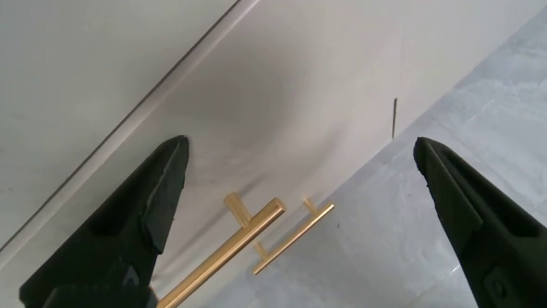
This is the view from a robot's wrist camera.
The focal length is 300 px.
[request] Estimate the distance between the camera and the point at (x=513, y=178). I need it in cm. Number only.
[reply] 53.9
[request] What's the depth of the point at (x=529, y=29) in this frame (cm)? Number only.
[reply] 56.6
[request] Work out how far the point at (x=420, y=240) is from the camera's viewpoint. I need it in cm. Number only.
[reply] 57.3
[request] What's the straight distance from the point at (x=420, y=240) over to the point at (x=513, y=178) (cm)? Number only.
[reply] 20.2
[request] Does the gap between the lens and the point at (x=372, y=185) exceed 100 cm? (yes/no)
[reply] no
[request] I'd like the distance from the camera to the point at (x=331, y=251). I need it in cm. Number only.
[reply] 62.6
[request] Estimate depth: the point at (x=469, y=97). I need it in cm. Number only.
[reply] 58.0
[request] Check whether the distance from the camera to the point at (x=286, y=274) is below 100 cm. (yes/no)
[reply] yes
